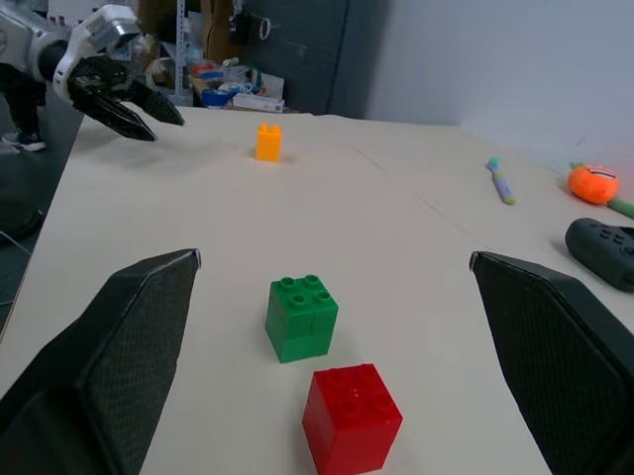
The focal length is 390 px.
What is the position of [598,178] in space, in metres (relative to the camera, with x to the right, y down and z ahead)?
(0.441, -0.085, 0.594)

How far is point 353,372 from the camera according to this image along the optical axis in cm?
16.7

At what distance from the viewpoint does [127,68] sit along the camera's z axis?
424 mm

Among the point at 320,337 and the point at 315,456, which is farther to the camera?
the point at 320,337

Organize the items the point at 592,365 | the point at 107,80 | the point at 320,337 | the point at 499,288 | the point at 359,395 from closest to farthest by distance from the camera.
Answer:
1. the point at 592,365
2. the point at 499,288
3. the point at 359,395
4. the point at 320,337
5. the point at 107,80

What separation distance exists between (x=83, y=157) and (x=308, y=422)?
15.03 inches

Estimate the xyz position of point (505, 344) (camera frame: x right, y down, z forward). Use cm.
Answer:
(4.2, 2.4, 8.4)

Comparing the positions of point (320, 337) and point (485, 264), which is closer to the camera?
point (485, 264)

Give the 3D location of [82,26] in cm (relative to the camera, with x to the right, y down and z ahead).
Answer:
(-23.8, -21.7, 40.6)

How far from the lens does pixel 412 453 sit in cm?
18.2

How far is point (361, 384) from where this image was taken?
6.39 inches

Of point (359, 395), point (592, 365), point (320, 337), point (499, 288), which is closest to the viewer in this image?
point (592, 365)

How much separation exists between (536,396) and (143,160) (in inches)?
17.64

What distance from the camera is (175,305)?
8.5cm

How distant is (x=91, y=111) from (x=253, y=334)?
333 millimetres

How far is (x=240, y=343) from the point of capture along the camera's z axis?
0.229 m

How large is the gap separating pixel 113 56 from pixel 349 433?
0.486m

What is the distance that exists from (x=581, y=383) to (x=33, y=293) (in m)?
0.277

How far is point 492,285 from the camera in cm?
9.1

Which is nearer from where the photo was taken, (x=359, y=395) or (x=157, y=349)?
(x=157, y=349)

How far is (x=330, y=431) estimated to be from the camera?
0.151 metres

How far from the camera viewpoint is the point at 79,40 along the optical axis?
0.403m

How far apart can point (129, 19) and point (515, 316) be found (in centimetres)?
47.4
